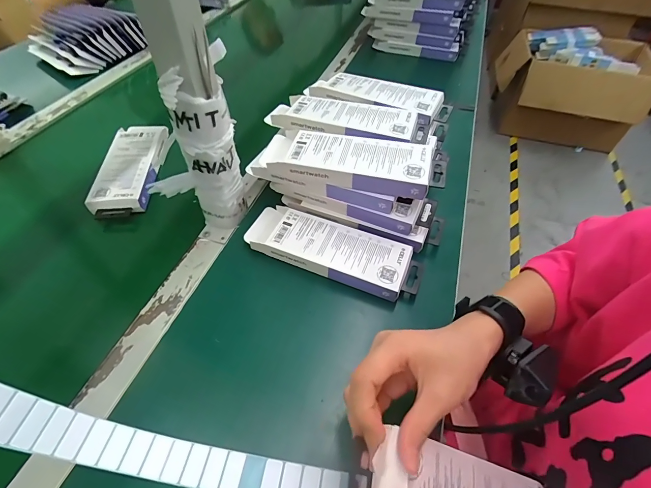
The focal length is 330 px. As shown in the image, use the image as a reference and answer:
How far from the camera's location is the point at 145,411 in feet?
1.01

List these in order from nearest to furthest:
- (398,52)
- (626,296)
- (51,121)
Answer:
(626,296), (51,121), (398,52)

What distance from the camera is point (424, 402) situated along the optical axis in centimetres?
23.7

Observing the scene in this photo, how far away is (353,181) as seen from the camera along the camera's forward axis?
1.299 feet

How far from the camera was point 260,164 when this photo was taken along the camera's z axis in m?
0.42

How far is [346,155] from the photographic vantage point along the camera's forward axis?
0.40 metres

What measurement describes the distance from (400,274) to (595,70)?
1.68m

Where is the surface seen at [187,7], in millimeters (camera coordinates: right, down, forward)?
(-115, -196, 277)

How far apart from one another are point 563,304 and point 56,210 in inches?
34.63

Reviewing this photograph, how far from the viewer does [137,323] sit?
0.37 metres

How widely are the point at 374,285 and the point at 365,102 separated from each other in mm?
269

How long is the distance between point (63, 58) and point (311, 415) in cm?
86.1

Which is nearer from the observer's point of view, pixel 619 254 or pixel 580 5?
pixel 619 254

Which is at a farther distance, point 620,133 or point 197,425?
point 620,133

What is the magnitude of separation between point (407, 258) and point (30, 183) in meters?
0.69

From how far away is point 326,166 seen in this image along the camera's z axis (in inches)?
15.55

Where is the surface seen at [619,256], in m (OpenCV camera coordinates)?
(0.241, 0.011, 0.274)

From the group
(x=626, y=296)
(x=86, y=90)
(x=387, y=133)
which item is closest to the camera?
(x=626, y=296)

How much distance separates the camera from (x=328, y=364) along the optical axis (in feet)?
1.16

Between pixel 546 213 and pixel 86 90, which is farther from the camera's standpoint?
pixel 546 213

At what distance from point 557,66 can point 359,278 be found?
5.188 ft

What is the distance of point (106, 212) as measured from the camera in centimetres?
46.9

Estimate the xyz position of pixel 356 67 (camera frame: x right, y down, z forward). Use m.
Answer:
(0.082, -0.465, 0.877)
